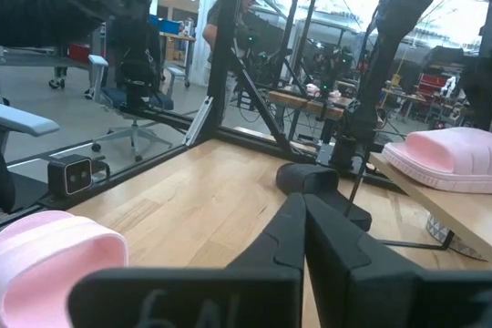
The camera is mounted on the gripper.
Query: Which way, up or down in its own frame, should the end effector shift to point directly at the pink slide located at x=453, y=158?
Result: In the tool frame, the vertical direction toward the pink slide located at x=453, y=158 is down.
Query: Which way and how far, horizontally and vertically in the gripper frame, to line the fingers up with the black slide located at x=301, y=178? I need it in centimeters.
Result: The gripper should go 4.7 cm to the right and 15.6 cm down.
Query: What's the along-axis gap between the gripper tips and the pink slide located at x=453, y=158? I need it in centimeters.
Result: About 20.6 cm.
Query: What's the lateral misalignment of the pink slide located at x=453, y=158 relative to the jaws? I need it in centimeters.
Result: I'd say 19.0 cm to the right.
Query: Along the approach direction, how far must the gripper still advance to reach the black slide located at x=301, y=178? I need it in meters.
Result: 0.398 m in the pointing direction.
